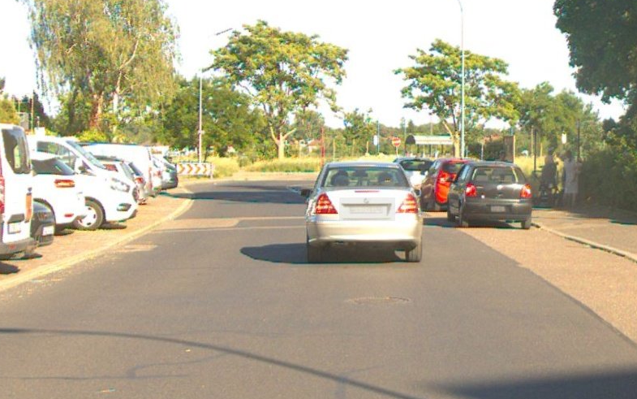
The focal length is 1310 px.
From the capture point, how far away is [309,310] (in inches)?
518

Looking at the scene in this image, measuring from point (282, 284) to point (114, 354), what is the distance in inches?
228

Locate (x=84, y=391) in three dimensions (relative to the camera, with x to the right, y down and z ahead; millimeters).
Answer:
(-1519, 1191, 8776)

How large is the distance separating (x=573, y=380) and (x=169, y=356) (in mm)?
3138

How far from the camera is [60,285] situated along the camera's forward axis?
54.3 ft

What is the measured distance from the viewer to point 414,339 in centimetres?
1104

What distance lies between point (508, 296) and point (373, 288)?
1693 mm

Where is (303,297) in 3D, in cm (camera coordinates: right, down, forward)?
(-15, 103, 1452)

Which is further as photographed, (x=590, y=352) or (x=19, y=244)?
(x=19, y=244)

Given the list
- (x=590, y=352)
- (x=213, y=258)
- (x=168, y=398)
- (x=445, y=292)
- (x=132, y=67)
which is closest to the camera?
(x=168, y=398)

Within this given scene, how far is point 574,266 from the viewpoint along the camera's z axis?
1860cm

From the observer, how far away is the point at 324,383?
8.97 meters

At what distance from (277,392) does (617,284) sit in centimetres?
849

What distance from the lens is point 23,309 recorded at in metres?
14.0

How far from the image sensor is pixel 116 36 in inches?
3103

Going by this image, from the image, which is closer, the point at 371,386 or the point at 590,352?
the point at 371,386

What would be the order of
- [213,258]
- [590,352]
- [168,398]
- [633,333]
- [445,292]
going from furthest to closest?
[213,258] → [445,292] → [633,333] → [590,352] → [168,398]

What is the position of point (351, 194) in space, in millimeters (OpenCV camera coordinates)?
(464, -64, 18065)

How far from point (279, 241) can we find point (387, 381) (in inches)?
611

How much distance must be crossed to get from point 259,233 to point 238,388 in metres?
18.4

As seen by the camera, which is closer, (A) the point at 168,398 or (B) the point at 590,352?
(A) the point at 168,398

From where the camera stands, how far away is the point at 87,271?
18.9 meters

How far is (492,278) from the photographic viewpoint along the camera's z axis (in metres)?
16.7
